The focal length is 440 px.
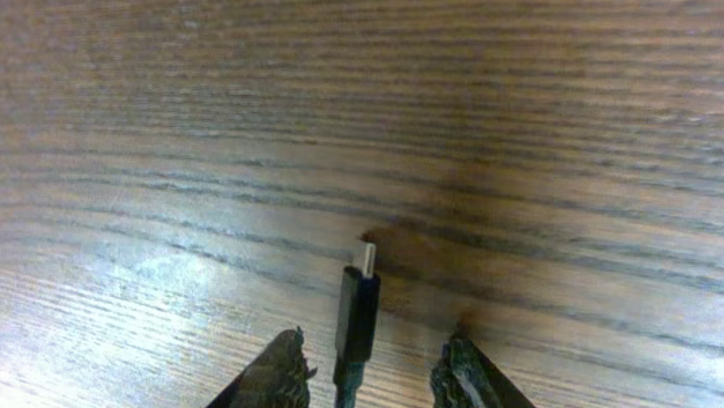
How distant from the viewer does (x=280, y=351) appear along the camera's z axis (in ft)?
0.269

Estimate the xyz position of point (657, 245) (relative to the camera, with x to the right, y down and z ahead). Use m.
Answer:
(0.053, 0.007, 0.076)

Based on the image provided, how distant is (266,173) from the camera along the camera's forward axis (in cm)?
10.3

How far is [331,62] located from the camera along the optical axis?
0.089 meters

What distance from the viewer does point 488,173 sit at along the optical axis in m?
0.083

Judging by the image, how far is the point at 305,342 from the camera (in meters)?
0.113

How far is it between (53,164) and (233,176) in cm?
6.5

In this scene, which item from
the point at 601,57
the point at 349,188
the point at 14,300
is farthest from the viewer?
the point at 14,300

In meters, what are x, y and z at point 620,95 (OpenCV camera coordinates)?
(0.044, -0.018, 0.072)

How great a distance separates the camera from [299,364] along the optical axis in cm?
9.3

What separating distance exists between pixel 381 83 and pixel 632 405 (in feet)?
0.267

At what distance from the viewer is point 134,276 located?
0.430 ft

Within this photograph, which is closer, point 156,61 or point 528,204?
point 528,204

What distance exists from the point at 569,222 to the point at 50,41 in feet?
0.444

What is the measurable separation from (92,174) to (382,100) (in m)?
0.090

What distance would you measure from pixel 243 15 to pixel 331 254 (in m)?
0.056

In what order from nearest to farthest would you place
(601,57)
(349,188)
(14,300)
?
(601,57) < (349,188) < (14,300)

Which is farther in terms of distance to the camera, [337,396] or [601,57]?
[337,396]

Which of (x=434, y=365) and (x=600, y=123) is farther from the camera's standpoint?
(x=434, y=365)

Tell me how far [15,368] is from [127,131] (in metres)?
0.122

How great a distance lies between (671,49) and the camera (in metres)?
0.067

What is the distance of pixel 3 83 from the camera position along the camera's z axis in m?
0.129

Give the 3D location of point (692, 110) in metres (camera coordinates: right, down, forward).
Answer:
(0.053, -0.015, 0.068)
